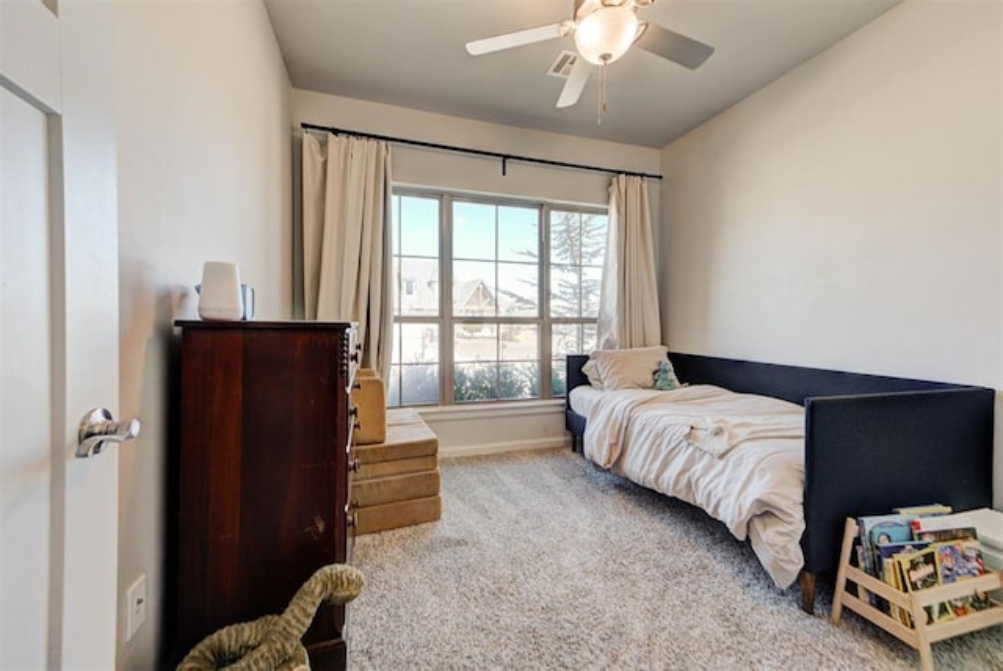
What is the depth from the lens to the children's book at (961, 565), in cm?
148.7
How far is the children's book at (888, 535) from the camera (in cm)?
153.7
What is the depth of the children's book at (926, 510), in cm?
168.2
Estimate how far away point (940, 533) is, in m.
1.537
